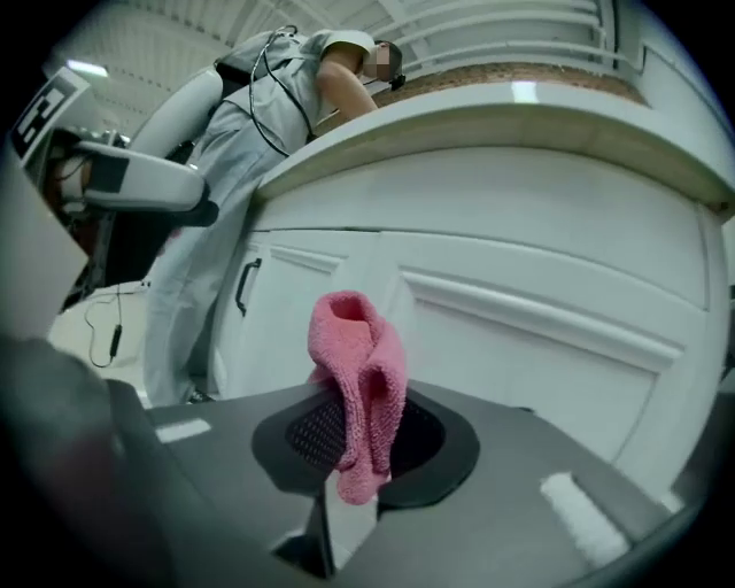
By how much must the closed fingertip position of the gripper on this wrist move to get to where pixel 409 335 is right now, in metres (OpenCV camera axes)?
(0.037, -0.020, 0.018)

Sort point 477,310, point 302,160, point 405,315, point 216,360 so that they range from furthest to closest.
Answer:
point 216,360, point 302,160, point 405,315, point 477,310

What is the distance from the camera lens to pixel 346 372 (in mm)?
77

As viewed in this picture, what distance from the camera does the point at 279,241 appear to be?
28.8 centimetres

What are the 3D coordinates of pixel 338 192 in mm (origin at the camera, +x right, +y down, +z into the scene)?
(-41, -133, 212)

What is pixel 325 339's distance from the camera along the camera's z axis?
87 millimetres

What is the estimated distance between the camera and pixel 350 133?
0.15 m

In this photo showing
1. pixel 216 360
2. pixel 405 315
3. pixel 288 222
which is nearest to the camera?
pixel 405 315

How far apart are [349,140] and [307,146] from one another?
0.13 m

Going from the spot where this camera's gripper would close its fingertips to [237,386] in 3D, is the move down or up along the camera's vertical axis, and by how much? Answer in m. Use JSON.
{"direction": "down", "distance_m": 0.160}

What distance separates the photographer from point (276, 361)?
224 mm

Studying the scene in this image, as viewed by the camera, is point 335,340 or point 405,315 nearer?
point 335,340

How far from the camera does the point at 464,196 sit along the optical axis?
11.5 centimetres

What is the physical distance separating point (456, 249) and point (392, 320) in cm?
7.0

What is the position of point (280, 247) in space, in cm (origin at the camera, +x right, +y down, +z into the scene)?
(-15.3, -7.7, 27.9)

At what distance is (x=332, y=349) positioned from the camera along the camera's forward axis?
0.275 feet

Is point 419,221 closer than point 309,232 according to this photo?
Yes

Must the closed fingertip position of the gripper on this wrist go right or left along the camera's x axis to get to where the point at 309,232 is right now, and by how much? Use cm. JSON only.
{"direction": "left", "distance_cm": 7.6}

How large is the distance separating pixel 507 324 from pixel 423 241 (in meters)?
0.08

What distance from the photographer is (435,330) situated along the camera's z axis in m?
0.12

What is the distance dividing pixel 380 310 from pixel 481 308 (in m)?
0.07

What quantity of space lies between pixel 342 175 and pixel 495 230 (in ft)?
0.68

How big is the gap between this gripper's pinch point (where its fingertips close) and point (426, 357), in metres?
0.05

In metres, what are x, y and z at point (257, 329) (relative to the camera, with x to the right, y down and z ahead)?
(-0.198, 0.067, 0.276)

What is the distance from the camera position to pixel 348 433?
0.239 ft

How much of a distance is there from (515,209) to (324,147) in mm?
224

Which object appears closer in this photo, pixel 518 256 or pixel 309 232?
pixel 518 256
